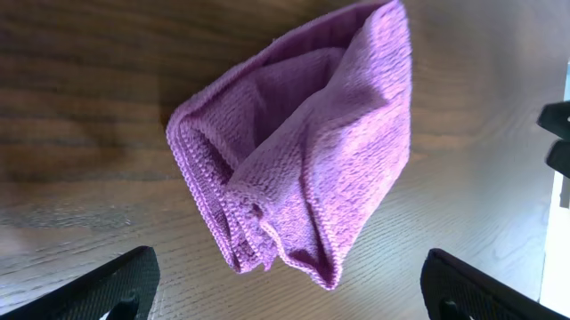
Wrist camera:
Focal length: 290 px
From where the picture was taken, point 346,238 is about 162mm away.
The scene depth at point 509,49 is 407mm.
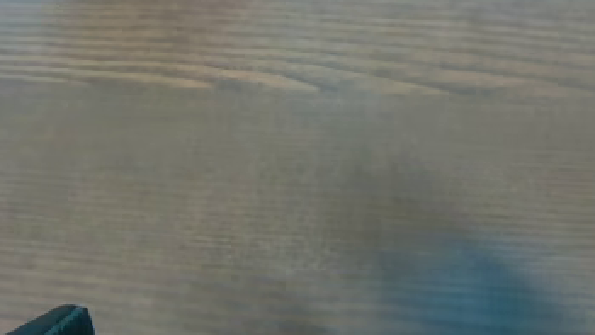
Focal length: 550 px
From where the picture was taken, point 487,126 is about 287mm away.
The scene depth at point 390,16 is 354mm.
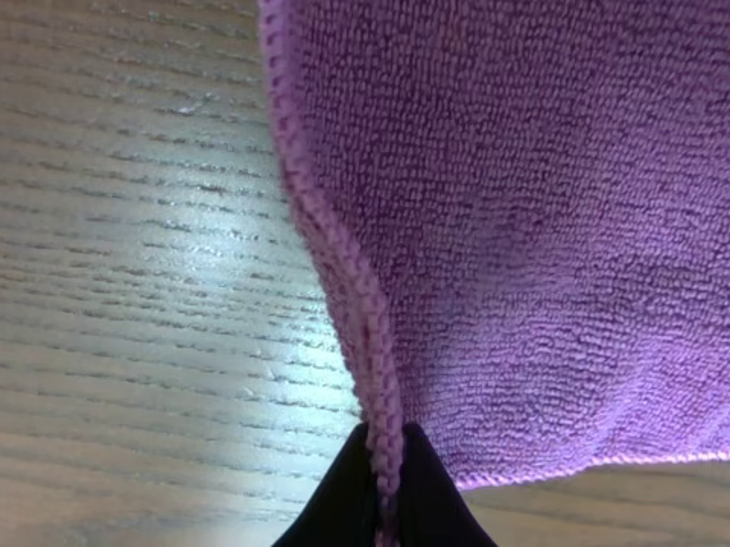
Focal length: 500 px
From where the picture was taken, point 508,63 is about 83mm away.
The scene depth at point 672,458 is 117mm.
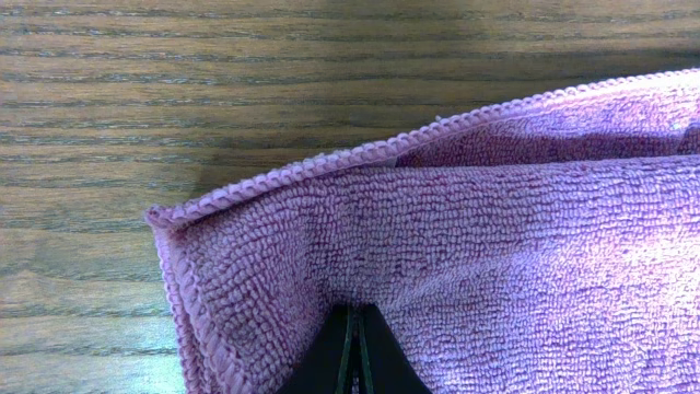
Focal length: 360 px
From where the picture was taken, point 535,329 is about 97mm away.
The scene depth at point 63,267 is 89mm.
